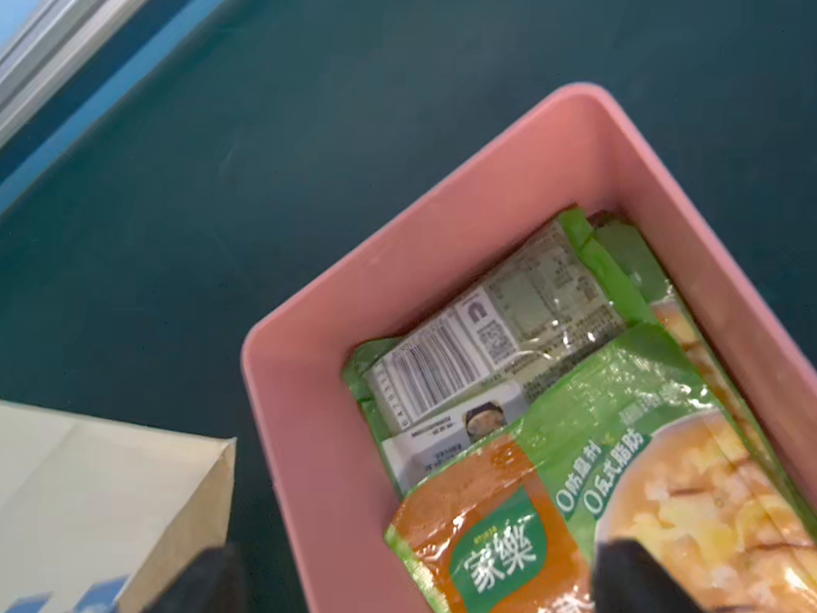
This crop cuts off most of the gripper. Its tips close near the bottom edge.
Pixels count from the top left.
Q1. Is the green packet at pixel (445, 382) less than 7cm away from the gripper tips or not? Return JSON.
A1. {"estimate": false}

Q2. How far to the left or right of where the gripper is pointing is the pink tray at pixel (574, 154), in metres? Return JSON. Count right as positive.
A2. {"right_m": 0.055}

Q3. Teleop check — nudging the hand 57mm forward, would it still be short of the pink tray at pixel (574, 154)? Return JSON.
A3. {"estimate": true}

